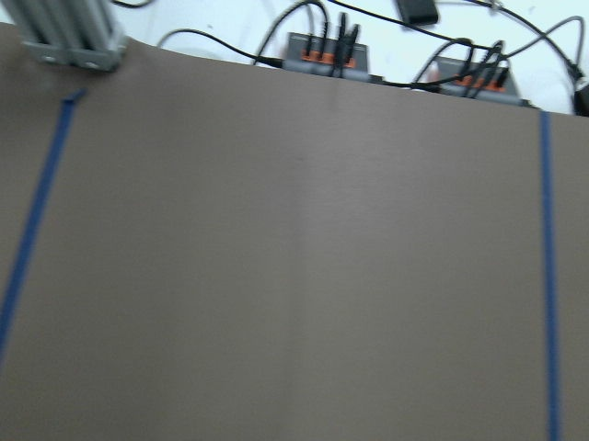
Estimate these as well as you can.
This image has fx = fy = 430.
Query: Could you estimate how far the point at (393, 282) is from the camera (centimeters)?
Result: Estimated at 35.2 centimeters.
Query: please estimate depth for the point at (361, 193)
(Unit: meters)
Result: Estimated at 0.372 meters.
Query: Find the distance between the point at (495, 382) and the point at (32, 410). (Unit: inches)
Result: That's roughly 13.6 inches.
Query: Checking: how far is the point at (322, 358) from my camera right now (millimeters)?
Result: Maybe 328 millimeters.
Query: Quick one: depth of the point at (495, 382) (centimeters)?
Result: I'd say 34.0 centimeters.
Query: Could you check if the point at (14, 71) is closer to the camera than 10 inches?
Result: no
